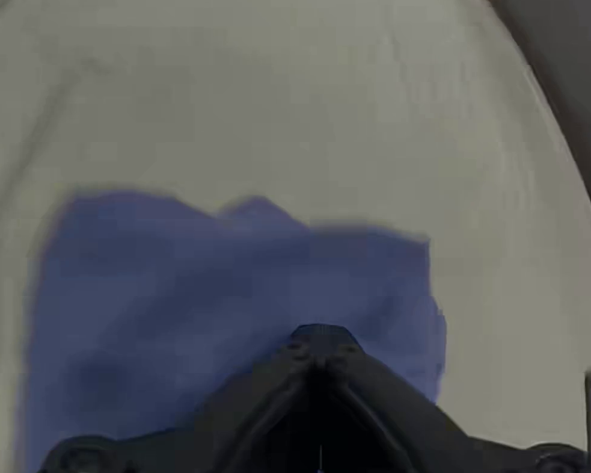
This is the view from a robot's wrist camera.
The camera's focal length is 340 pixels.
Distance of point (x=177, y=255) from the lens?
19 centimeters
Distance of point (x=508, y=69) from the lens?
56 centimeters
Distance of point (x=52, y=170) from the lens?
17 centimeters
